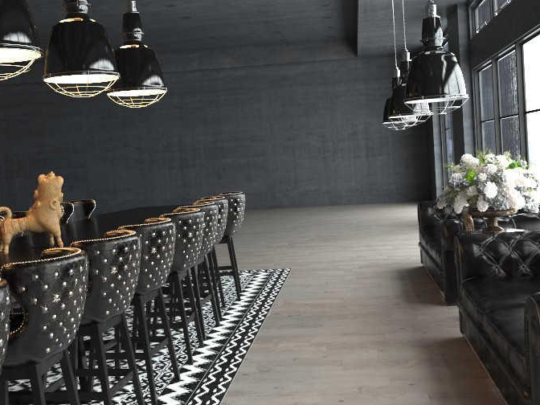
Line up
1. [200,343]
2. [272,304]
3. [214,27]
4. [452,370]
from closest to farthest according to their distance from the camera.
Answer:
[452,370]
[200,343]
[272,304]
[214,27]

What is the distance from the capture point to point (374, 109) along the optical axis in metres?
18.6

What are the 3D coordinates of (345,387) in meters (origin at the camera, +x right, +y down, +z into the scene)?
(0.47, 1.15, 4.46)

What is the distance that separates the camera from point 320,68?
18.7 metres

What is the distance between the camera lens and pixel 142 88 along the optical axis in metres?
6.90

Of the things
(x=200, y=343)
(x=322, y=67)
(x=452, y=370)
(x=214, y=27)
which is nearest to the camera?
(x=452, y=370)

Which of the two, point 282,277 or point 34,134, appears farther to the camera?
point 34,134

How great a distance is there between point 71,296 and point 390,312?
3.90 m

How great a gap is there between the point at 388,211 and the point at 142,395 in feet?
41.1

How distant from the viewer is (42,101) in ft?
64.4

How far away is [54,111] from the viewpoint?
19599 millimetres

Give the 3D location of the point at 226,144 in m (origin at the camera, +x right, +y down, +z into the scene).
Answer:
(-1.18, -1.57, 19.10)

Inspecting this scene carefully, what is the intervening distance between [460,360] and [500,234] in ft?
3.40

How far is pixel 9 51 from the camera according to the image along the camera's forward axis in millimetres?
4563

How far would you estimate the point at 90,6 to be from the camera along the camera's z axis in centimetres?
569

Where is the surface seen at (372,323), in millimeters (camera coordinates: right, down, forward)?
(861, 1015, 6031)

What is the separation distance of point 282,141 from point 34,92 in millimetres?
7055

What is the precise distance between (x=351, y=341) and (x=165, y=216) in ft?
5.70

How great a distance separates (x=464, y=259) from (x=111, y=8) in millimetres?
9796

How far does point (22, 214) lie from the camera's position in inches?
251

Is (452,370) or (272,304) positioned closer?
(452,370)

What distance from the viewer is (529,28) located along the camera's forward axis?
7986 mm

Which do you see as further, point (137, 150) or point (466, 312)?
point (137, 150)
